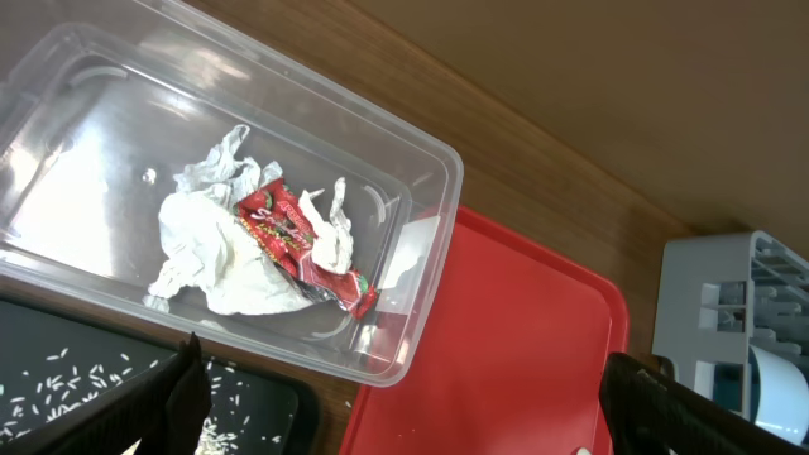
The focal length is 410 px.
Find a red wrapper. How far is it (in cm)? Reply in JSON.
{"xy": [268, 212], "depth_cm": 33.3}
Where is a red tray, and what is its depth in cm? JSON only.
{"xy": [496, 393], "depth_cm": 41.1}
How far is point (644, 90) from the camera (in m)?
0.405
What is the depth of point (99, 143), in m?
0.313
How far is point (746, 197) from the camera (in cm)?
49.3
